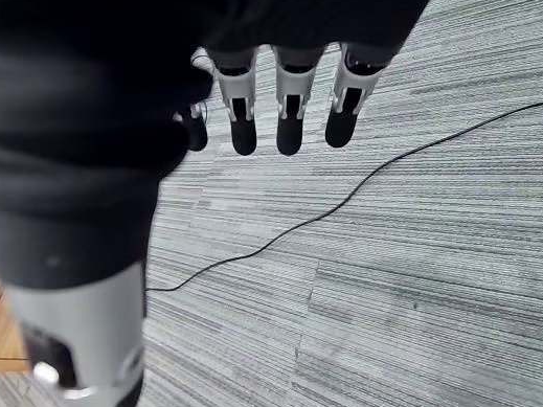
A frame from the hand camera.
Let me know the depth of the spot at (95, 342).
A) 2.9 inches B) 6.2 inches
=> A)
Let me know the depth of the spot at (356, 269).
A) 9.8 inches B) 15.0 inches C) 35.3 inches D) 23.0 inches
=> D)
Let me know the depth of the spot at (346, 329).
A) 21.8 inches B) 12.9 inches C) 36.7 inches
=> A)
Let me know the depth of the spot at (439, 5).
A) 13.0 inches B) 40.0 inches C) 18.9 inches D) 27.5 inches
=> D)
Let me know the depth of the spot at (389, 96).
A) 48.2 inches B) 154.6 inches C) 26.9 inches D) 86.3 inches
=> C)
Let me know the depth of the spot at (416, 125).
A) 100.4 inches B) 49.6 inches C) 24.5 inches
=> C)
